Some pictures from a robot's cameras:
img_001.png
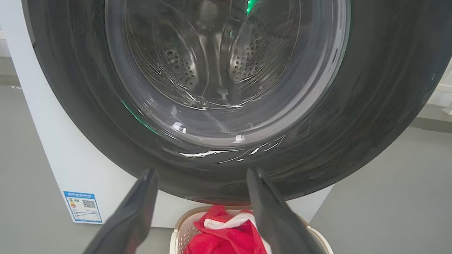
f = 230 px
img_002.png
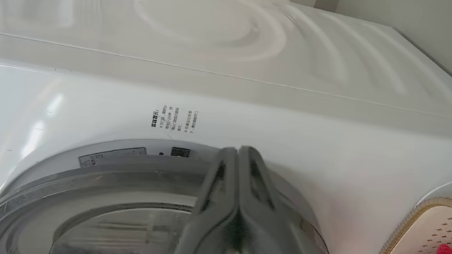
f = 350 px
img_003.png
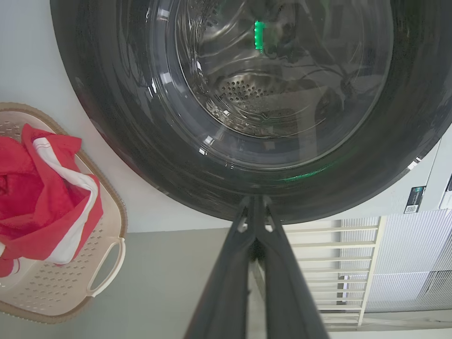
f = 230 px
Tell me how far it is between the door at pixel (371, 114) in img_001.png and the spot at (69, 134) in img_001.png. Around 0.46 m, point to point.
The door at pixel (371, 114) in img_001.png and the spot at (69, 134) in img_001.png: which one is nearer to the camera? The door at pixel (371, 114) in img_001.png is the nearer one.
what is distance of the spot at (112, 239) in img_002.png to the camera Depth: 0.48 m.
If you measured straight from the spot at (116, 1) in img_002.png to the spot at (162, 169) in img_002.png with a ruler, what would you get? I get 0.28 m.
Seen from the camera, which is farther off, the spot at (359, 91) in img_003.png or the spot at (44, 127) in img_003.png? the spot at (44, 127) in img_003.png
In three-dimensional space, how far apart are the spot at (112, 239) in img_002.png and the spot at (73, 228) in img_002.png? I get 0.05 m.
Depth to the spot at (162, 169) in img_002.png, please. 0.36 m from the camera.
